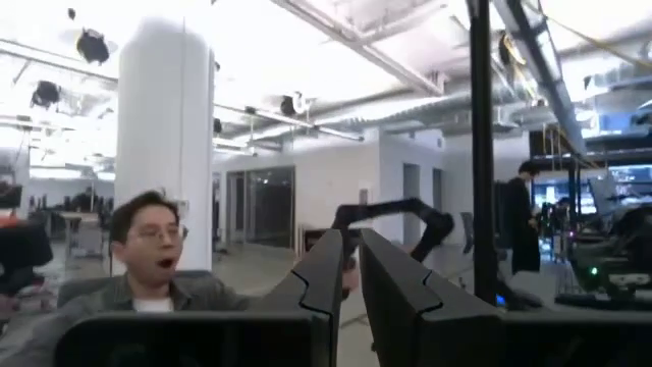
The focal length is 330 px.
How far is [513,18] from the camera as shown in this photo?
2.081m

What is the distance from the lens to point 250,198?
575.2cm

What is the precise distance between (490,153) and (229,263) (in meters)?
4.873

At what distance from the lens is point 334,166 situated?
5576 millimetres

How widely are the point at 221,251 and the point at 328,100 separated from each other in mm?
3115

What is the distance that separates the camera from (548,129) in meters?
4.906

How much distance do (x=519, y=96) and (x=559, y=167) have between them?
4.498ft

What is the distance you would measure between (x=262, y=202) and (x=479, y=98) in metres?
5.210

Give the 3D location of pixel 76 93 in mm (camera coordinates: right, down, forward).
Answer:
(-3253, -1220, 4320)

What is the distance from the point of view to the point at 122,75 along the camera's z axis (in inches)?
103.93

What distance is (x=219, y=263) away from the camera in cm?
504.7

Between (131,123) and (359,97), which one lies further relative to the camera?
(359,97)

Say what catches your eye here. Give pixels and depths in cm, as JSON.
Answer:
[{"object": "person", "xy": [153, 266], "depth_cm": 78.7}]

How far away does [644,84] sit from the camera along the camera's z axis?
3861mm

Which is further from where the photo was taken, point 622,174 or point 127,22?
point 622,174

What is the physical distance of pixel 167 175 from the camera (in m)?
2.602

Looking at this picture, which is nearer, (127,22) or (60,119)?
(127,22)

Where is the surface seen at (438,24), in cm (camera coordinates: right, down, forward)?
(113.8, -158.6, 324.3)
